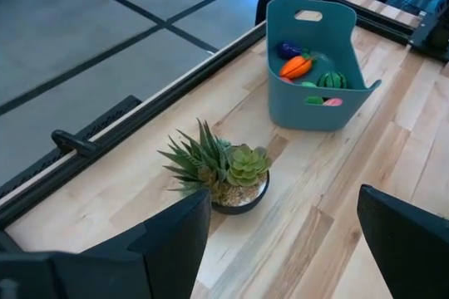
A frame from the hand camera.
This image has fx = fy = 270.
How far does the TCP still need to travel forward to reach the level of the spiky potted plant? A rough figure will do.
Looks like 0.22 m.
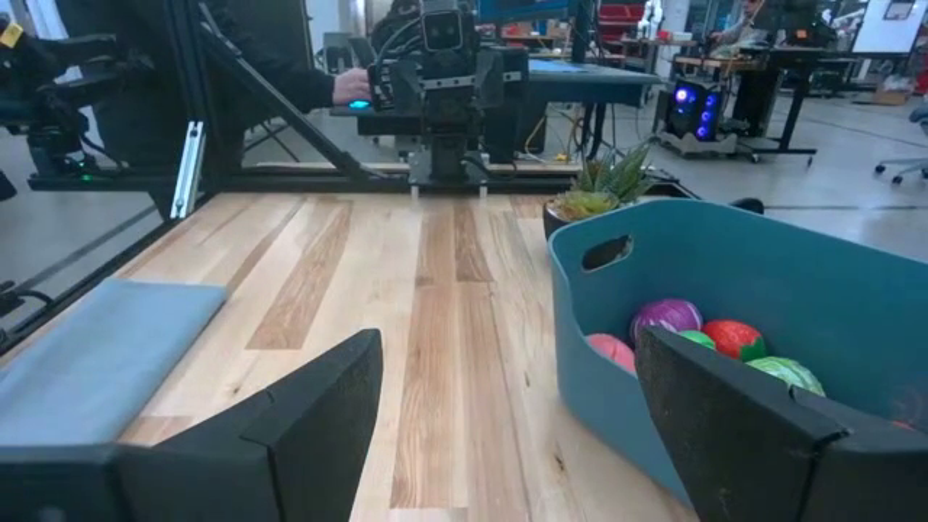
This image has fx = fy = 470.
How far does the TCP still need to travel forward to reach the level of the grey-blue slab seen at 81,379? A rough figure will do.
Looks like 0.18 m.
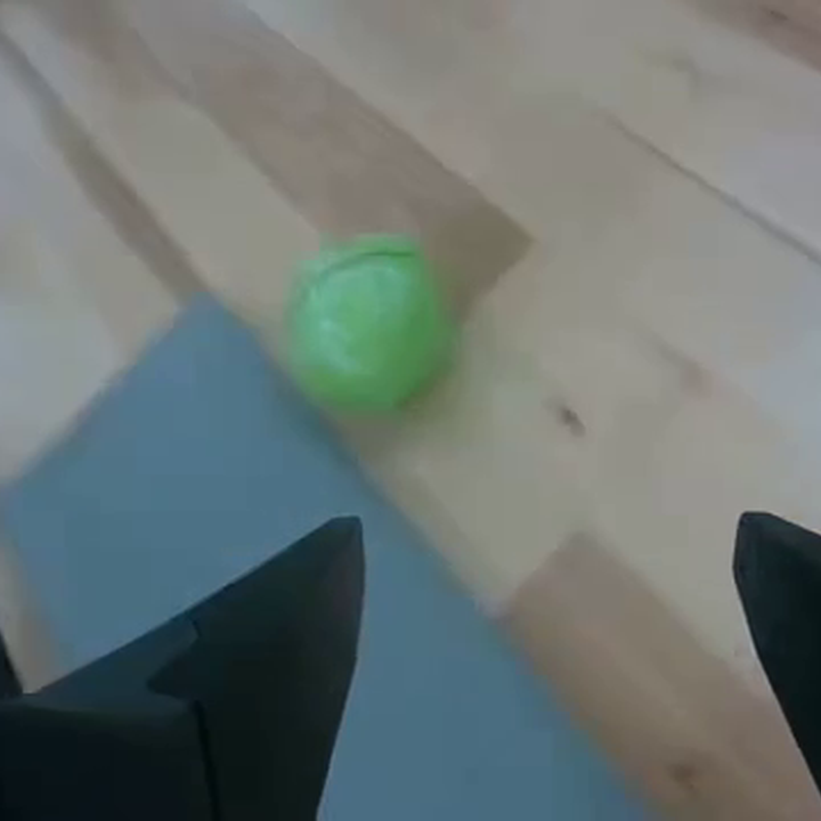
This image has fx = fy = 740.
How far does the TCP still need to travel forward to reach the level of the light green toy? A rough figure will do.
Looks like 0.10 m.
